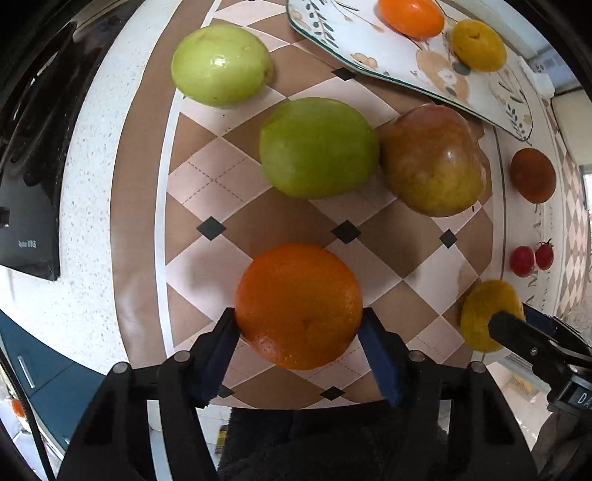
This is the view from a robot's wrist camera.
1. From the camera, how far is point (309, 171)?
Close to 3.5 inches.
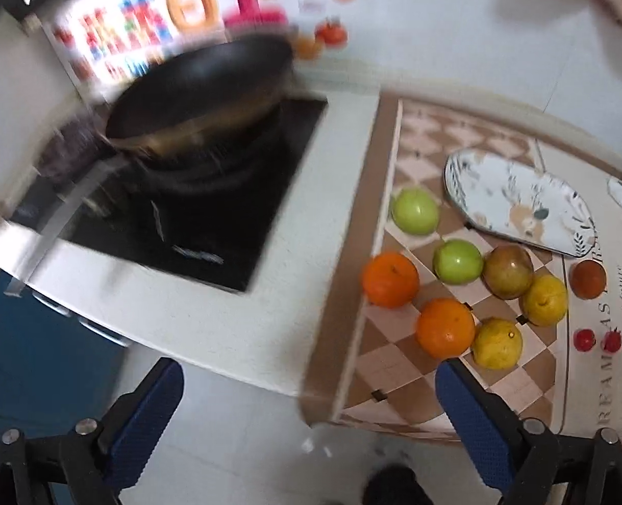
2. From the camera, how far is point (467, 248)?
Close to 12.6 inches.
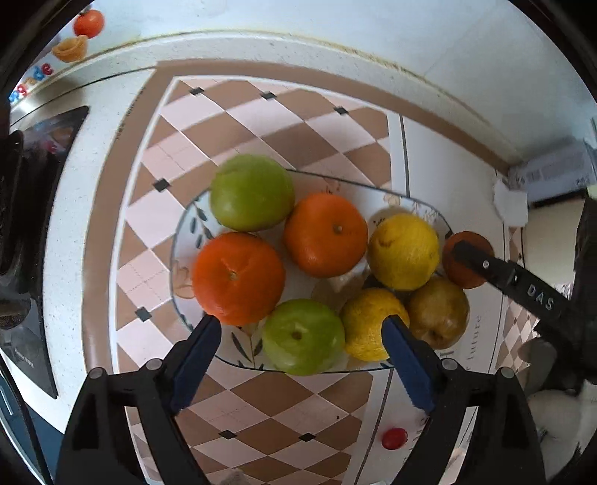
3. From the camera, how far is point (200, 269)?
Close to 5.2 inches.
